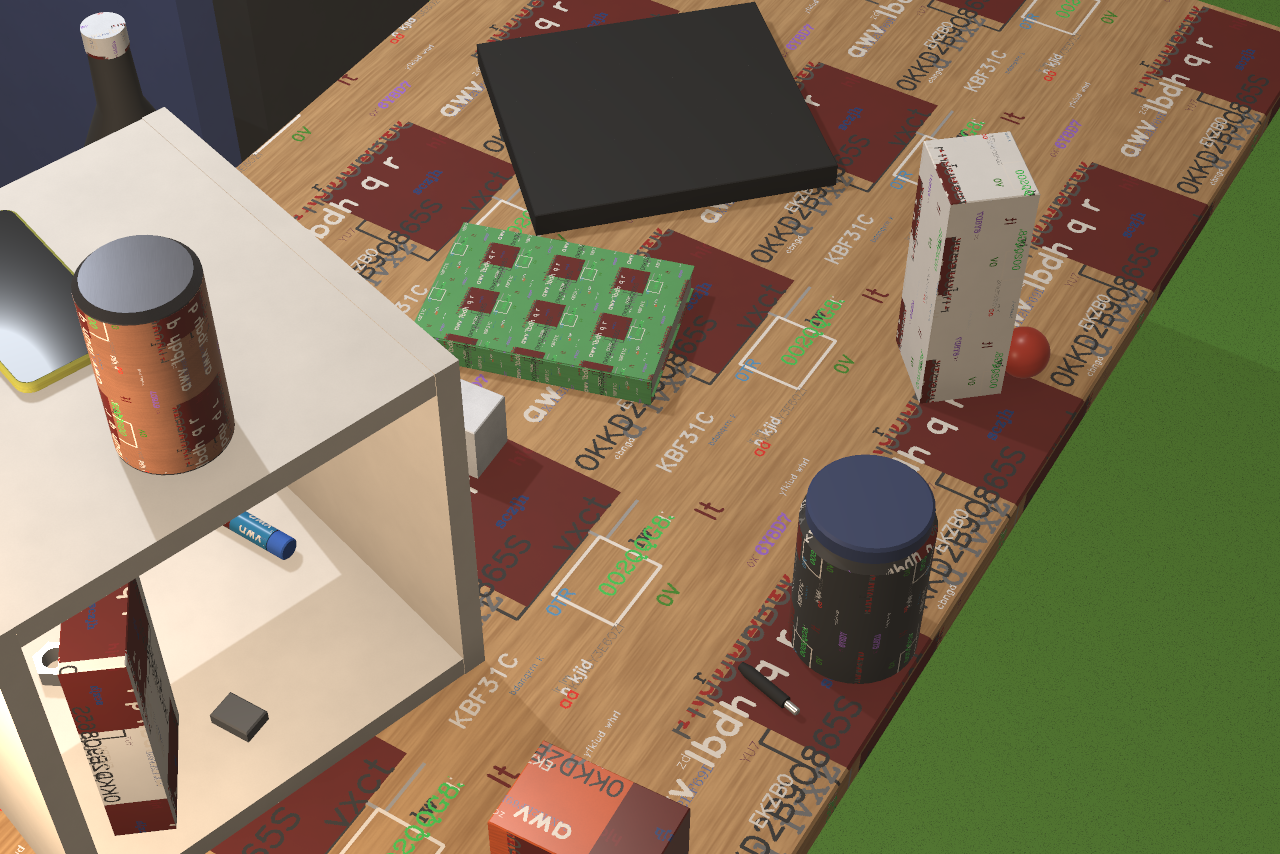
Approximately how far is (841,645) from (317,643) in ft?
1.15

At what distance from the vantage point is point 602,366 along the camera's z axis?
4.965 ft

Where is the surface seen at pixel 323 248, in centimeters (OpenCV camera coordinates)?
(-19.1, -10.8, 120.9)

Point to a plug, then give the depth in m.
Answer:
(767, 687), 1.335 m

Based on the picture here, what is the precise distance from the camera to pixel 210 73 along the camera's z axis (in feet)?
7.90

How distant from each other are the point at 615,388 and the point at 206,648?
0.37 meters

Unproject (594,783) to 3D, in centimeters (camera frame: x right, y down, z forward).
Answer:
(-2.5, 19.9, 112.0)

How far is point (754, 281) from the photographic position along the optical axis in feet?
5.30

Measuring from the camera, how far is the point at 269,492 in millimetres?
1097

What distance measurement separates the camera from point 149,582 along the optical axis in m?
1.38

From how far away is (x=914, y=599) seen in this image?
1.29m

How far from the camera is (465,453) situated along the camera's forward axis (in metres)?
1.20

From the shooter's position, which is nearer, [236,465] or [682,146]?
[236,465]

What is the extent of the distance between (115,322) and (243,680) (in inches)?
15.60

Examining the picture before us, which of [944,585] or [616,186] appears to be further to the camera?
[616,186]

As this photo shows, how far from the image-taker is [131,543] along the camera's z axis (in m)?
1.05

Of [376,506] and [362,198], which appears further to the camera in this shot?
[362,198]

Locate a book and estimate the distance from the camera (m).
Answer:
(557, 311), 1.553 m

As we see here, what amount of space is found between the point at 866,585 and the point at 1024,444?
288mm
